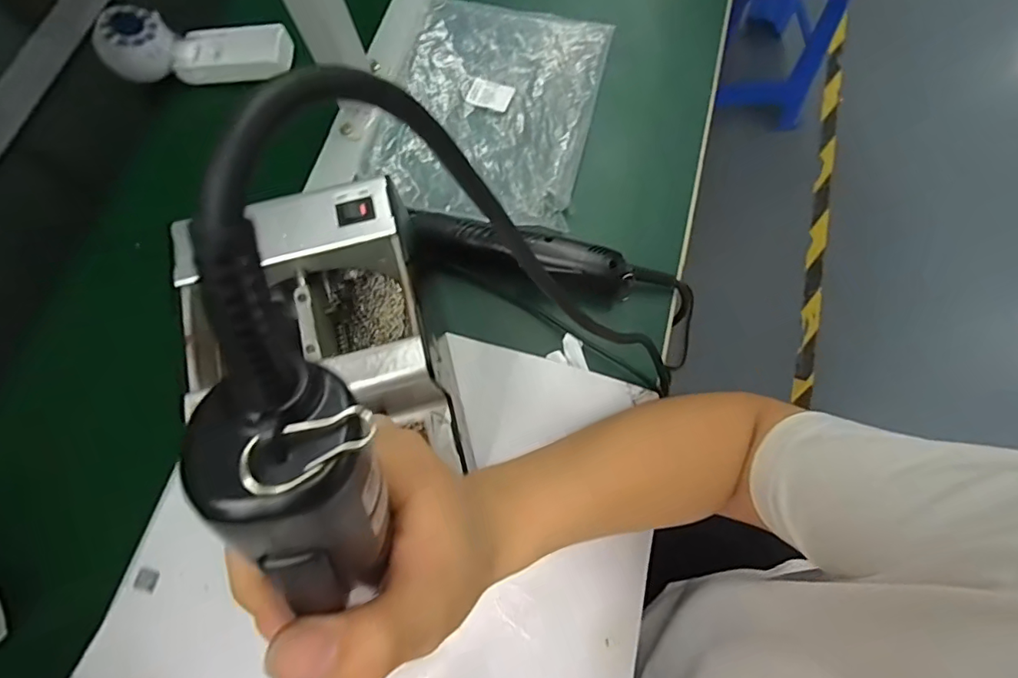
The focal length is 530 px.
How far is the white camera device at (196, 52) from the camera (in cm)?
49.9
